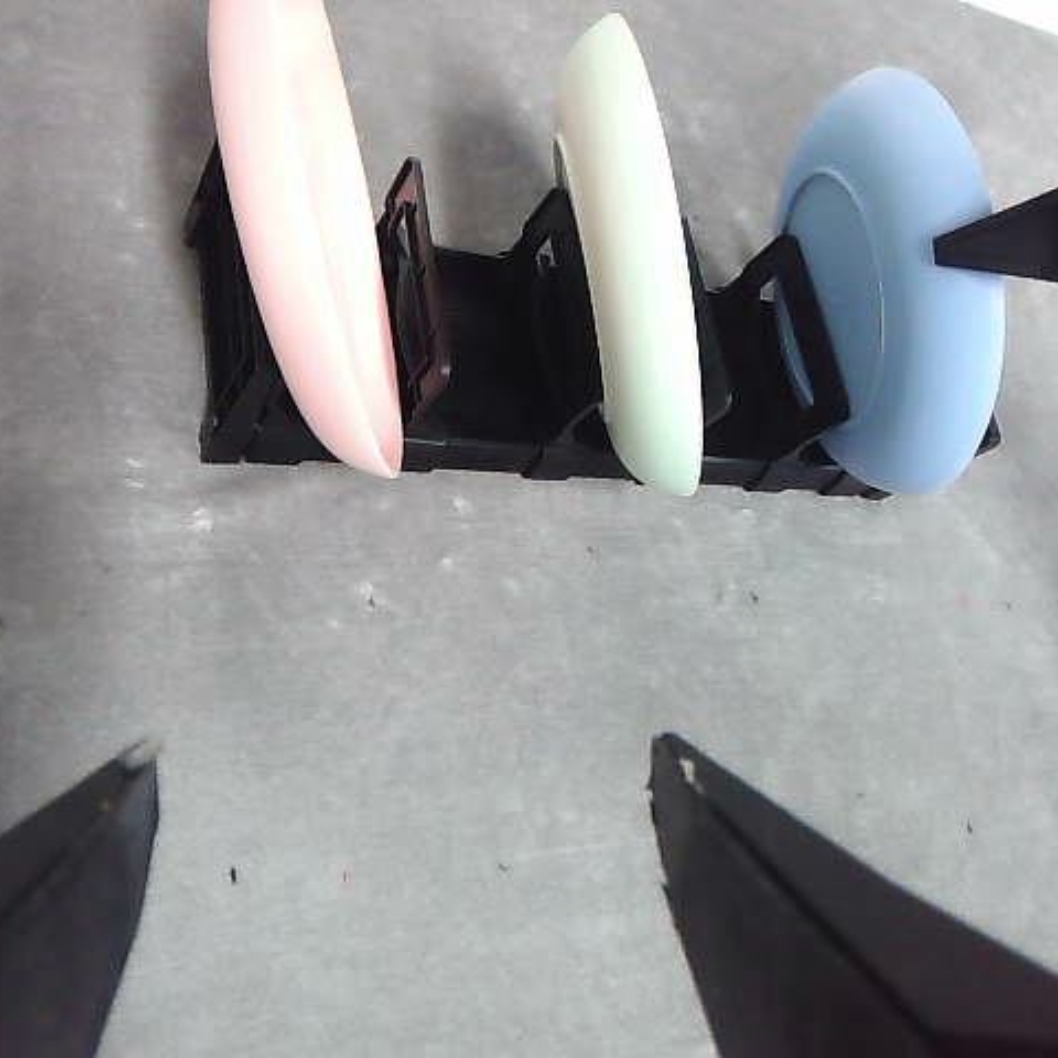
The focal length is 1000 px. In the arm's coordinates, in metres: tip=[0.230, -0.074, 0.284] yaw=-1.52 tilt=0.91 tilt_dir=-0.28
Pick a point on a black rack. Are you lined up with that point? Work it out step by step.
Black rack: at (494, 329)
Going straight down, the gripper lands at: (109, 960)
Error right in the picture ≈ 0.143 m
Error up in the picture ≈ 0.286 m
Picture right, in the arm's axes = (cos(yaw), sin(yaw)) = (cos(-1.52), sin(-1.52)) = (0.051, -0.999)
Picture up, in the arm's axes = (-sin(yaw), cos(yaw)) = (0.999, 0.051)
Move = error right × picture right + error up × picture up = 0.143 × (0.051, -0.999) + 0.286 × (0.999, 0.051) = (0.293, -0.128) m
New position = tip + move = (0.230, -0.074) + (0.293, -0.128) = (0.523, -0.202) m
Length of the move = √(0.293² + (-0.128)²) = 0.320 m
Lined up (within 0.02 m)? 0.320 ≥ 0.02, so no
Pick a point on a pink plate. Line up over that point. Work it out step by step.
Pink plate: at (289, 148)
Going straight down, the gripper lands at: (109, 960)
Error right in the picture ≈ -0.001 m
Error up in the picture ≈ 0.194 m
Picture right, in the arm's axes = (cos(yaw), sin(yaw)) = (cos(-1.52), sin(-1.52)) = (0.051, -0.999)
Picture up, in the arm's axes = (-sin(yaw), cos(yaw)) = (0.999, 0.051)
Move = error right × picture right + error up × picture up = -0.001 × (0.051, -0.999) + 0.194 × (0.999, 0.051) = (0.194, 0.011) m
New position = tip + move = (0.230, -0.074) + (0.194, 0.011) = (0.424, -0.063) m
Length of the move = √(0.194² + 0.011²) = 0.194 m
Lined up before moving (within 0.02 m)? 0.194 ≥ 0.02, so no
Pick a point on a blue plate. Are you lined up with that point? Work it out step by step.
Blue plate: at (887, 175)
Going straight down, the gripper lands at: (109, 960)
Error right in the picture ≈ 0.247 m
Error up in the picture ≈ 0.287 m
Picture right, in the arm's axes = (cos(yaw), sin(yaw)) = (cos(-1.52), sin(-1.52)) = (0.051, -0.999)
Picture up, in the arm's axes = (-sin(yaw), cos(yaw)) = (0.999, 0.051)
Move = error right × picture right + error up × picture up = 0.247 × (0.051, -0.999) + 0.287 × (0.999, 0.051) = (0.299, -0.232) m
New position = tip + move = (0.230, -0.074) + (0.299, -0.232) = (0.529, -0.306) m
Length of the move = √(0.299² + (-0.232)²) = 0.378 m
Lined up (within 0.02 m)? 0.378 ≥ 0.02, so no
